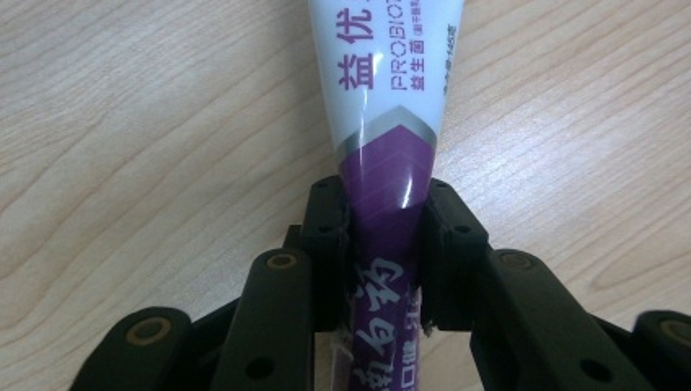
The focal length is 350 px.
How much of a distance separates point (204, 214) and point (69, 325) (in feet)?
0.18

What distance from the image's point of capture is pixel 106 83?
3.99 inches

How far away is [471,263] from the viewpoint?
76 mm

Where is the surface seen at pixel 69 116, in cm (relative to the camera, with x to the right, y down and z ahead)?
(-8.0, -2.3, 10.2)

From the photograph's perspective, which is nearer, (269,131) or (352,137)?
(352,137)

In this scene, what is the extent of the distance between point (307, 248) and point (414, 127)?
0.115 feet

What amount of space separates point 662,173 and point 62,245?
20.0cm

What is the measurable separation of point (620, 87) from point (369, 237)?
0.10 metres

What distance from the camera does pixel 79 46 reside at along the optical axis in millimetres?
99

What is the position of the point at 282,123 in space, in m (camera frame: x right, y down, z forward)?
(-0.019, -0.022, 0.108)

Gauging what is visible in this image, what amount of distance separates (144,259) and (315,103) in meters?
0.07

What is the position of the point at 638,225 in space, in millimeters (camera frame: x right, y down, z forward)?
(105, 11, 125)

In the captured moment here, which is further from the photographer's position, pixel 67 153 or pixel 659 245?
pixel 659 245

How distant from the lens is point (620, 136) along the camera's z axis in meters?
0.12

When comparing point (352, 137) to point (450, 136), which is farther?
point (450, 136)

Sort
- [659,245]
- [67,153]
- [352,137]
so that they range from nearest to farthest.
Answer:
1. [352,137]
2. [67,153]
3. [659,245]

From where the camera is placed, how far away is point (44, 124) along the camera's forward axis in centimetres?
10.1

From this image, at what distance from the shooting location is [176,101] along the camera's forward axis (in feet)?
0.34

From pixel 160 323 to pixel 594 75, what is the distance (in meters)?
0.14

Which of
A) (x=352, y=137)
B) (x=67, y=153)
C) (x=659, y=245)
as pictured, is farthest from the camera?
(x=659, y=245)

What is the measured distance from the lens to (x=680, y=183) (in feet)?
0.41

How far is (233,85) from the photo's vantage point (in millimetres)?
105

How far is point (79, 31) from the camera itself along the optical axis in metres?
0.10
